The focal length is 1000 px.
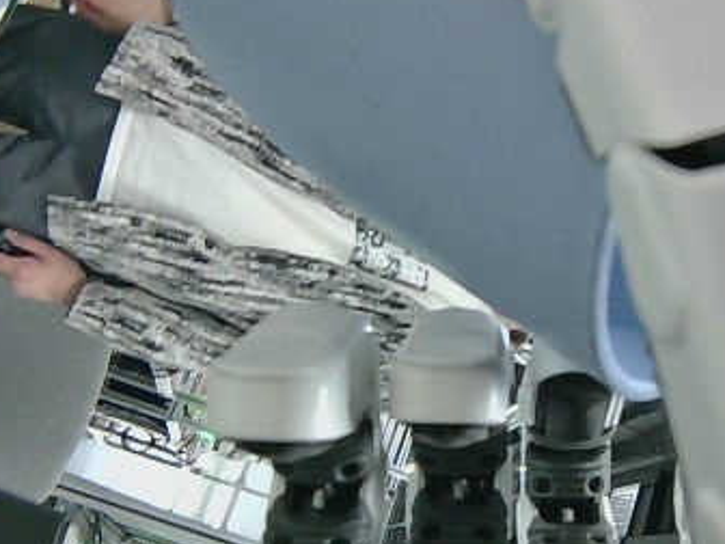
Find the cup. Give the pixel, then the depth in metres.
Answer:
(417, 96), 0.145 metres

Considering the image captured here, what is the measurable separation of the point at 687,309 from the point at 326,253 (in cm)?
137.4

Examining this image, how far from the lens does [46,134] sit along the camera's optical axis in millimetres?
1404

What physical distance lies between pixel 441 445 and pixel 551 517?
2.9 cm

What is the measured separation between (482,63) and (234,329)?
4.405ft

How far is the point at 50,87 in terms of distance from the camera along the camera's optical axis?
139.7cm

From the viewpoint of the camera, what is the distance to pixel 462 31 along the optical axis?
136 millimetres

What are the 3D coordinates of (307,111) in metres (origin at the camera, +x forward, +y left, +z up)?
(0.170, 0.009, 0.026)

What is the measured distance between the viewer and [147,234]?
1384 millimetres

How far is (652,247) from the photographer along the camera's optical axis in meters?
0.082

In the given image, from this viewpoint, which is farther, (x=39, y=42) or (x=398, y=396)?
(x=39, y=42)

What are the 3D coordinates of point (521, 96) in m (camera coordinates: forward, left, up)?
(0.130, -0.021, 0.023)

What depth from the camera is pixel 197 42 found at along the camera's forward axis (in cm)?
20.6

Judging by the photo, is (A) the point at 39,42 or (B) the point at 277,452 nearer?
(B) the point at 277,452

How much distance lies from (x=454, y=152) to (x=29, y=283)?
4.452ft

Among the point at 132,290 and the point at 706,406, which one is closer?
the point at 706,406

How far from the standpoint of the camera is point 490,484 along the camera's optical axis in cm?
18.6

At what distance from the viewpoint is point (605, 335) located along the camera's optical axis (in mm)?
135
